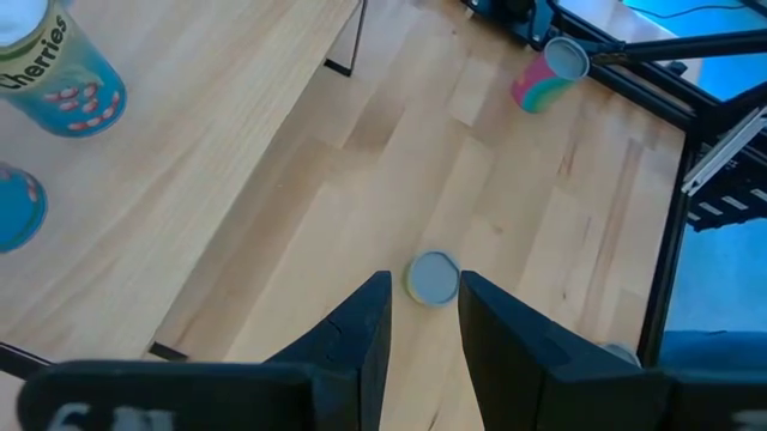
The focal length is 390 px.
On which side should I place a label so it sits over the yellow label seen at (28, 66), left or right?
left
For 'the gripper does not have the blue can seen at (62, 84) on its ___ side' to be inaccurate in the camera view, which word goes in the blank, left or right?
left
